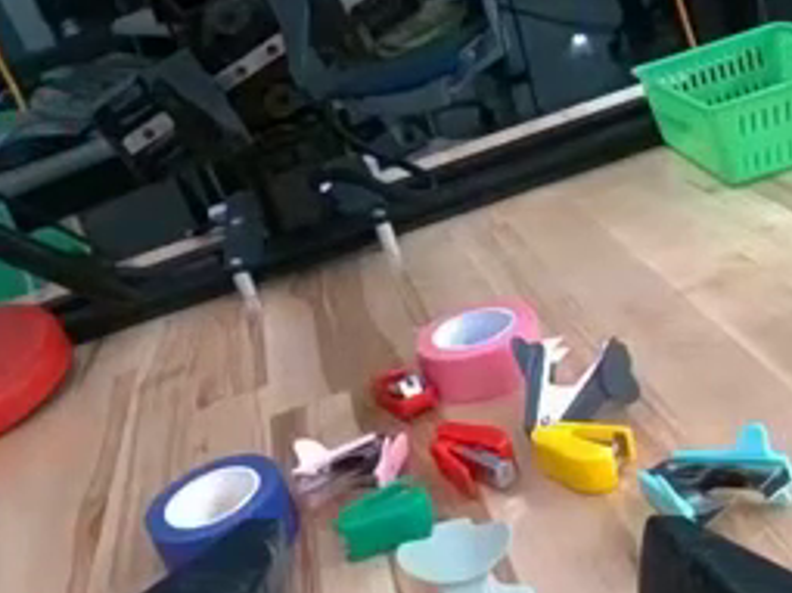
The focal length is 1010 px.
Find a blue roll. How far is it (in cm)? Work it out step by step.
Pixel: (228, 495)
Opposite edges: (146, 527), (288, 491)
Size in pixels = √((288 − 146)² + (527 − 491)²) = 146 px
Real size ≈ 6.2 cm
Distance = focal length × real size ÷ size in pixels = 1010 × 6.2 ÷ 146 = 42.9 cm
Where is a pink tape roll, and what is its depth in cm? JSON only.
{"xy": [464, 339], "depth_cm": 50.6}
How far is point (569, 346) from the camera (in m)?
0.503
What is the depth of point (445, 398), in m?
0.489
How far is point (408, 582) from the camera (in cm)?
37.7
